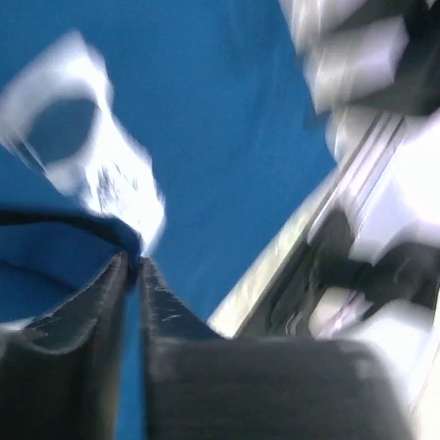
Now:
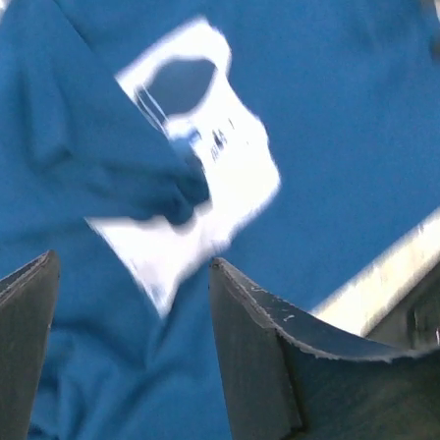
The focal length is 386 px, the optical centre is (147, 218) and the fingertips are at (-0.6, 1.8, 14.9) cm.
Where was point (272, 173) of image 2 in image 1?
[158, 212]
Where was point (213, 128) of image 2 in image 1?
[98, 171]
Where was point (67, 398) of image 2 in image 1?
out of view
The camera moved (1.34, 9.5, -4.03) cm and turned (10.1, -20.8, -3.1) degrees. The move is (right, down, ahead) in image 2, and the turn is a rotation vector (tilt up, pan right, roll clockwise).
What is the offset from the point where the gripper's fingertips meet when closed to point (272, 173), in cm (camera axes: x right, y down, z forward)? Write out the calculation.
Match in image 1: (158, 212)
Lens distortion: small
Corrected for the turn = (158, 212) rotated by (-10.1, 20.8, 3.1) degrees = (306, 288)
Shift in y = 288 − 173 = 115 px
Pixels from centre = 288 − 218 = 70 px
Depth = (focal length × move down − pixels from centre × move ahead) / shift = (386 × 9.5 − 70 × (-4.03)) / 115 = (3667 − (-282.1)) / 115 = 3949.1 / 115 = 34.3 cm
Right of the camera = (x − centre x) × depth / focal length = (272 − 147) × 34.3 / 386 = 11.1 cm
Down from the camera = (y − centre y) × depth / focal length = (173 − 218) × 34.3 / 386 = -4.0 cm
Offset = (right, down, depth) − fingertips = (11.1, -4.0, 34.3) − (-0.6, 1.8, 14.9) = (11.7, -5.8, 19.4) cm
Between the fingers? no
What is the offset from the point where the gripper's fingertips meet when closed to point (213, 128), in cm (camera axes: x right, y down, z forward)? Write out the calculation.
Match in image 1: (98, 171)
Lens distortion: small
Corrected for the turn = (98, 171) rotated by (-10.1, 20.8, 3.1) degrees = (241, 241)
Shift in y = 241 − 128 = 113 px
Pixels from centre = 241 − 218 = 23 px
Depth = (focal length × move down − pixels from centre × move ahead) / shift = (386 × 9.5 − 23 × (-4.03)) / 113 = (3667 − (-92.69)) / 113 = 3759.69 / 113 = 33.3 cm
Right of the camera = (x − centre x) × depth / focal length = (213 − 147) × 33.3 / 386 = 5.7 cm
Down from the camera = (y − centre y) × depth / focal length = (128 − 218) × 33.3 / 386 = -7.8 cm
Offset = (right, down, depth) − fingertips = (5.7, -7.8, 33.3) − (-0.6, 1.8, 14.9) = (6.3, -9.6, 18.4) cm
Between the fingers? no
